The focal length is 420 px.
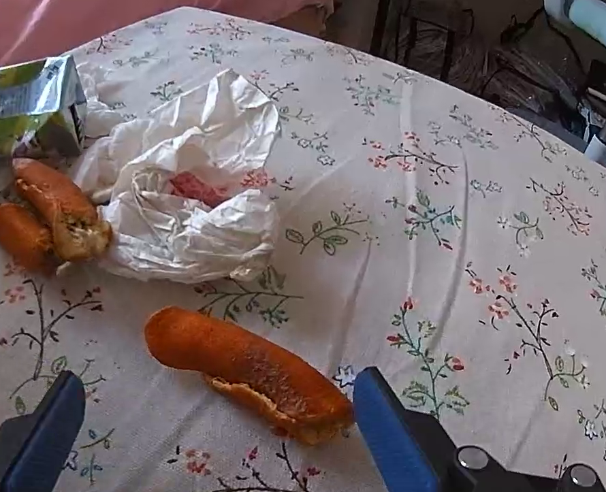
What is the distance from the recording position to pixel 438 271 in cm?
18.5

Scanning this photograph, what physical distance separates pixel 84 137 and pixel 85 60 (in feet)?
0.38

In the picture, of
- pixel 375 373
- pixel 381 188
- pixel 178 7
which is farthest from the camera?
pixel 178 7

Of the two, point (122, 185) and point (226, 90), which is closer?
point (122, 185)

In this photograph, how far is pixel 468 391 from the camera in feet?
0.48

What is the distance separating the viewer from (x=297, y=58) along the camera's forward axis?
1.009 ft

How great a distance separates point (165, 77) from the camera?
0.870ft

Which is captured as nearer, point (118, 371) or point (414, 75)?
point (118, 371)

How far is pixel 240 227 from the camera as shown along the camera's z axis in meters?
0.15

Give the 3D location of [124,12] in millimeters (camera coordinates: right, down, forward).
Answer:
(-160, -231, 335)

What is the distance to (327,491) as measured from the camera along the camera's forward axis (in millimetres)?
116

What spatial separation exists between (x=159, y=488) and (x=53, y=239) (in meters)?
0.10

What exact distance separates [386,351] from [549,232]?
0.14m

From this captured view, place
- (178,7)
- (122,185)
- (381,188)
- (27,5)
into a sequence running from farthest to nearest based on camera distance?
(178,7)
(27,5)
(381,188)
(122,185)

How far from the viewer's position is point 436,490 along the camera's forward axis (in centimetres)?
6.9

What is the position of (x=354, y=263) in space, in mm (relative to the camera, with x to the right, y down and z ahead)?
(22, 7, 181)

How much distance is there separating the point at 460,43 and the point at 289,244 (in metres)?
1.30

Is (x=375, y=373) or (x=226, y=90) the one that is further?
(x=226, y=90)

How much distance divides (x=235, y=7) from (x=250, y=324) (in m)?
0.43

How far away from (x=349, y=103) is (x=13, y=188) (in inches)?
8.44

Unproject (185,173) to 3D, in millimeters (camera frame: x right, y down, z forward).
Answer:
(-46, -29, 162)

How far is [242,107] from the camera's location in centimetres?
18.1

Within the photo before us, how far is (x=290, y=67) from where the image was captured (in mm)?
297
